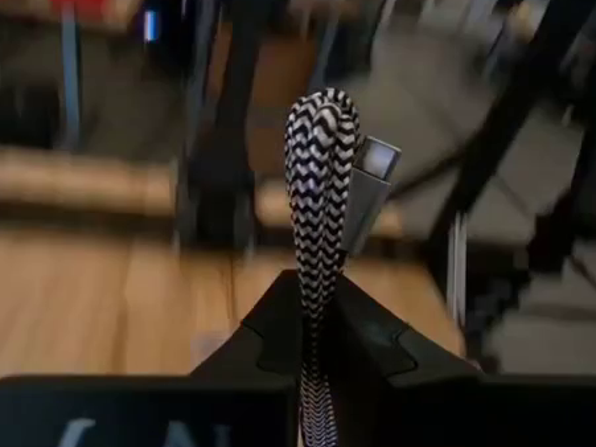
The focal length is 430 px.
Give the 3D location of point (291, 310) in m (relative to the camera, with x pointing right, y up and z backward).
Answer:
(-0.001, -0.016, -0.082)

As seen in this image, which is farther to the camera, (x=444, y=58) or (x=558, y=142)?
(x=444, y=58)

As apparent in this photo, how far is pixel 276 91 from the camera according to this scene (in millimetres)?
2398

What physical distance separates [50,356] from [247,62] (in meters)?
0.42

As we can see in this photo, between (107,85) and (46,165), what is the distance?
2.74 meters

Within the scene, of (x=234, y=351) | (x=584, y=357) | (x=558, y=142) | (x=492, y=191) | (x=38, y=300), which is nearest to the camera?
(x=234, y=351)

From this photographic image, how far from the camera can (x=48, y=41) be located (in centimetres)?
344.2

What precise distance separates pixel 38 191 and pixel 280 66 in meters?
1.89

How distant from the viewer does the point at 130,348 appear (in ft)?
1.56

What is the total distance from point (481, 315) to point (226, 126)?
1.948ft

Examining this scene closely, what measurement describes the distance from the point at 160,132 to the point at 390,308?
2437 millimetres

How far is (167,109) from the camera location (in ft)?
9.88

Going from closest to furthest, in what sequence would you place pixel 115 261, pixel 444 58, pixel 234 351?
pixel 234 351, pixel 115 261, pixel 444 58

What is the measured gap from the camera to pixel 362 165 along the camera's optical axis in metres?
0.11

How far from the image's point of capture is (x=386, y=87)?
452.4 cm

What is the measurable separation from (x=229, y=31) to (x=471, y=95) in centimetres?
519.2

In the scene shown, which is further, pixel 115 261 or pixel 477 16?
pixel 477 16

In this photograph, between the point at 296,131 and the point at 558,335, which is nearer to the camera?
the point at 296,131

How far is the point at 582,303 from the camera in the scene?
2.51m

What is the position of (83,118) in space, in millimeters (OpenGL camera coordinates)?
(-1351, 662, -2621)

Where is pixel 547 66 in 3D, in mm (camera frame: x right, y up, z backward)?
(309, 194, -541)

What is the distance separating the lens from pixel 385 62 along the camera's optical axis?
5.14 meters

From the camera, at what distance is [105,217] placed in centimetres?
62.3
